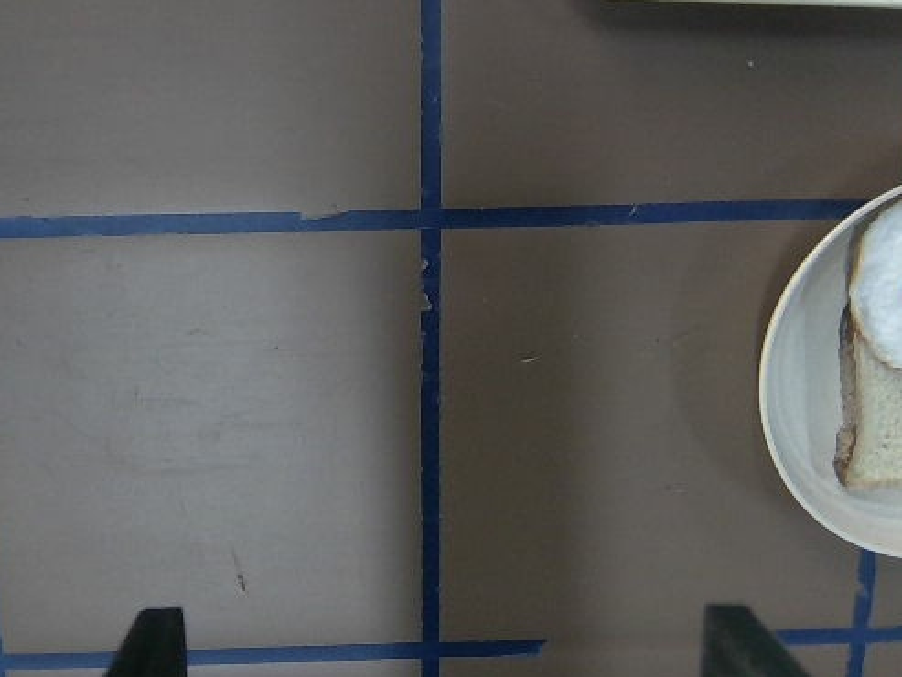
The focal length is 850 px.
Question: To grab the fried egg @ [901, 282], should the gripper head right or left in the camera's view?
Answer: Right.

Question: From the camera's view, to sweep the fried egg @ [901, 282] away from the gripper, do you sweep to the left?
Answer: No.

